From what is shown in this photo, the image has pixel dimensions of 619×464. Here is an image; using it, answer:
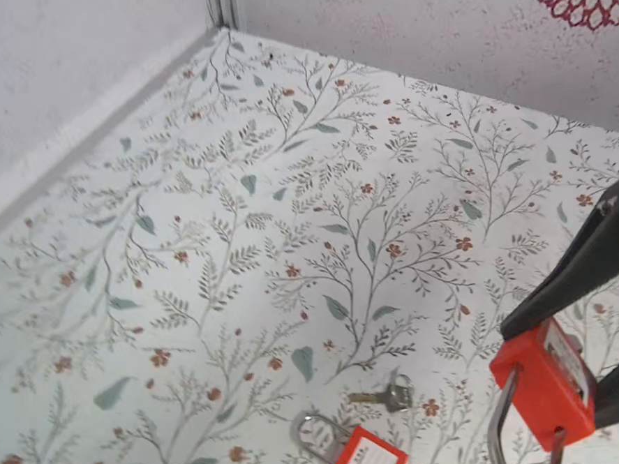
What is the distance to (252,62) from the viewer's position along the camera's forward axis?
0.724 metres

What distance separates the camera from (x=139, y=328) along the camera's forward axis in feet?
1.426

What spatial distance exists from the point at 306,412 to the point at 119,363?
0.546ft

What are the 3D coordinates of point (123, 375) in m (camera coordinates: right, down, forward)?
(-0.156, 0.116, 0.404)

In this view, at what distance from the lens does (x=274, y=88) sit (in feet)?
2.233

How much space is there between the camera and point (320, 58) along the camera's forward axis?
2.376 feet

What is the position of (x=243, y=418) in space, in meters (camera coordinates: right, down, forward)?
(-0.053, 0.143, 0.373)

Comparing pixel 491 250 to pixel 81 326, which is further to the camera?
pixel 491 250

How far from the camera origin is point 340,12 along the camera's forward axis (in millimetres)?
758

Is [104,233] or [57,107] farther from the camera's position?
[57,107]

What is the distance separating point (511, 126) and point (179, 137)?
42.2 cm

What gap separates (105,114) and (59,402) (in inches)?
15.01

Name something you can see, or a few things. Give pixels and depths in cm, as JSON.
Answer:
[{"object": "loose key", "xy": [381, 396], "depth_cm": 37.6}]

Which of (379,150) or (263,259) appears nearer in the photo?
(263,259)

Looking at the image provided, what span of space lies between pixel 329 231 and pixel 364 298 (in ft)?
0.295

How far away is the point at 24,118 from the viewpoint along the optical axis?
0.588 metres

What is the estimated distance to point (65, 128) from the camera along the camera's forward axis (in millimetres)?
633

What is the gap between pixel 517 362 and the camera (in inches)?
6.46
